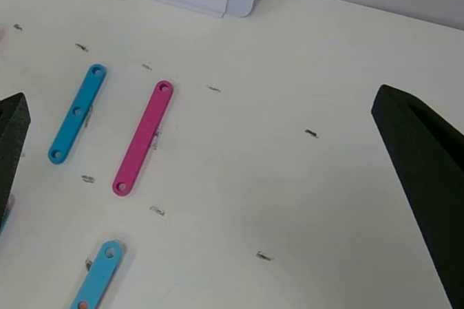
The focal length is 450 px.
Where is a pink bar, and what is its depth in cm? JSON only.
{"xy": [127, 173], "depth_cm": 43.5}
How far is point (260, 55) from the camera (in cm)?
47.9
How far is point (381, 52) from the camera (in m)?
0.463
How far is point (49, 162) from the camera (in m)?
0.458
